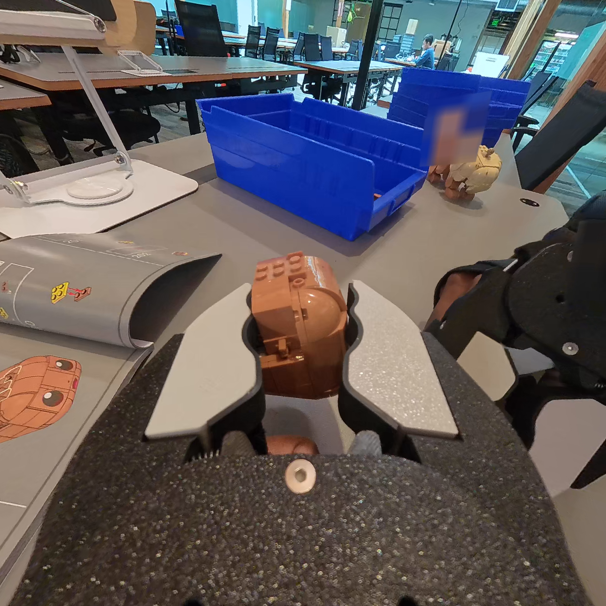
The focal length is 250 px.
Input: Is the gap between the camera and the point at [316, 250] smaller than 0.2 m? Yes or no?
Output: No.
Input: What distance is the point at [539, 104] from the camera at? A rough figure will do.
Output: About 4.06 m.
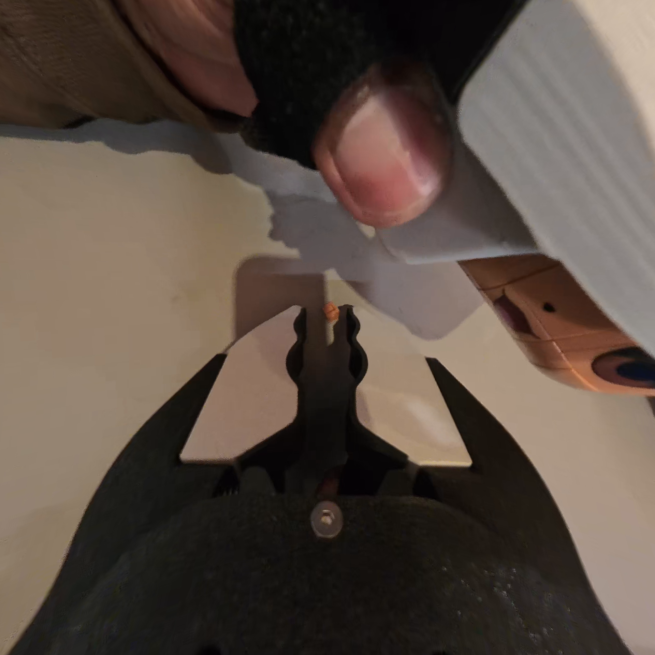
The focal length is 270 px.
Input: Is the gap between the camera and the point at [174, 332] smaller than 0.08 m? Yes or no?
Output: No.
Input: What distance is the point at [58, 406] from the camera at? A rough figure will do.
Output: About 0.13 m.
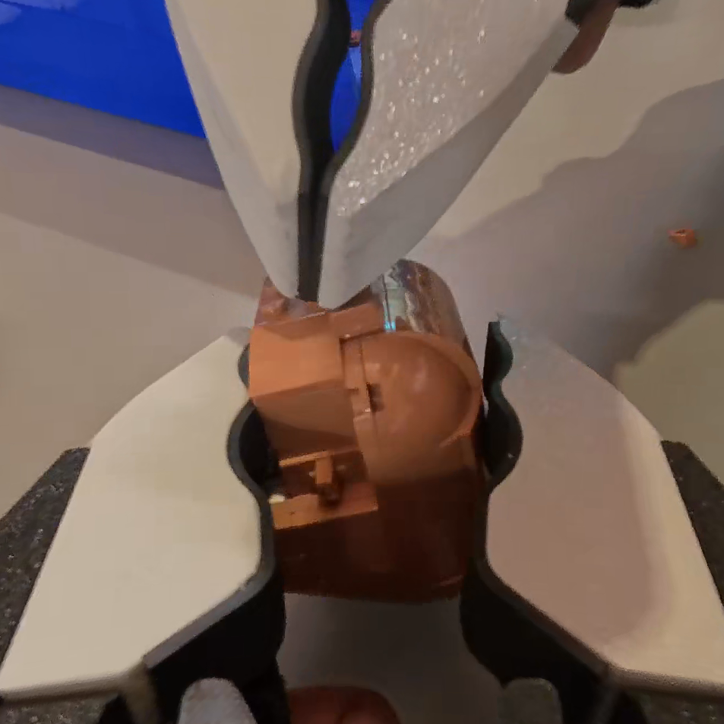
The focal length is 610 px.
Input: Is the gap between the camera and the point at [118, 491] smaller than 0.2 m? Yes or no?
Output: Yes.
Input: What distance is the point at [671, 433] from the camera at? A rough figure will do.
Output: About 0.20 m.
